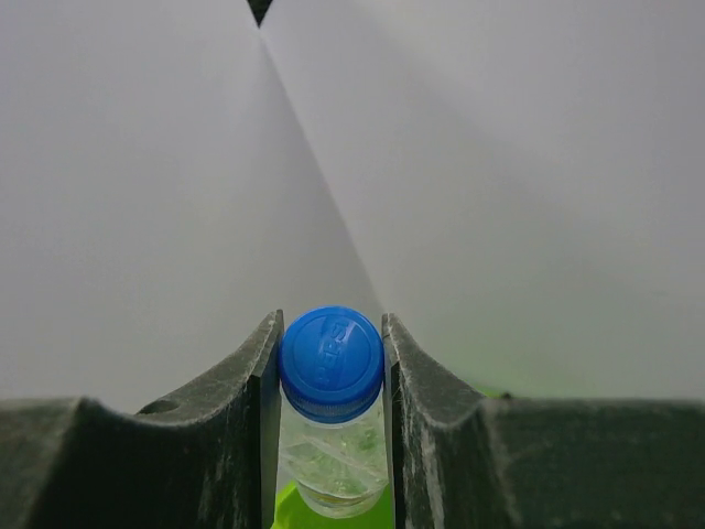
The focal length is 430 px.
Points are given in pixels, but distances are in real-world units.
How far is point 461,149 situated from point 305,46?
0.866 ft

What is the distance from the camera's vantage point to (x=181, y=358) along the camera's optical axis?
1.814ft

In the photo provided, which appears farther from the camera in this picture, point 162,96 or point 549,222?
point 162,96

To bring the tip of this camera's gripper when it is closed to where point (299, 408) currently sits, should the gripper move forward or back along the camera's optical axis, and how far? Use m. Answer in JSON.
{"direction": "back", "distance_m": 0.035}

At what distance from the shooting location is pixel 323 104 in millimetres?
571

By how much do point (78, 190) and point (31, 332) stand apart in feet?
0.55

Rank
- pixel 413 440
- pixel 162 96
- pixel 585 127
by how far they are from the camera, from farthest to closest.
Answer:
pixel 162 96 > pixel 585 127 > pixel 413 440

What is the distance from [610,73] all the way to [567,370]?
0.948 feet

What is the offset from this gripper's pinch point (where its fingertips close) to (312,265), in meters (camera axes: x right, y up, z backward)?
(-0.060, 0.023, -0.504)

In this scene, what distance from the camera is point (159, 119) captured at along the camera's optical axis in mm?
536

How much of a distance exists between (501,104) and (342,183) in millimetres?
282

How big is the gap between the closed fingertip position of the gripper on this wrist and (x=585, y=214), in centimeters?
29.3

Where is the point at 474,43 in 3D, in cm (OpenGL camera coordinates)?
(10.4, 19.6, -37.5)

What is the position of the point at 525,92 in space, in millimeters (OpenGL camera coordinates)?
(141, 146, -356)

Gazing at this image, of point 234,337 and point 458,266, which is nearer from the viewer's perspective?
point 458,266

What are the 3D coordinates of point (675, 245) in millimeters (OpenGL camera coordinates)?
(238, 17, -318)

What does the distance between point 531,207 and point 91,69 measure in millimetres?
511

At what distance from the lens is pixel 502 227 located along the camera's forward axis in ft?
1.41

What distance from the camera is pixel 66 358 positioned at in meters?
0.49

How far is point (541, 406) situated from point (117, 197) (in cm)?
57.3

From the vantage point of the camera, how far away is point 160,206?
53.9 cm

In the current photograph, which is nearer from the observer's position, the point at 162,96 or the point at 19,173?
the point at 19,173

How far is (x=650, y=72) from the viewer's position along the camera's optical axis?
0.939ft

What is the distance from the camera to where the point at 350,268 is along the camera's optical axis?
0.69m

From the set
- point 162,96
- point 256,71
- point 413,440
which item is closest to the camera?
point 413,440

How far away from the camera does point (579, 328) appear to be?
1.352 ft

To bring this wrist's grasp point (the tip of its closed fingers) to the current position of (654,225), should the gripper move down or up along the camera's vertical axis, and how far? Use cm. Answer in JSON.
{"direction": "up", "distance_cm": 5.1}
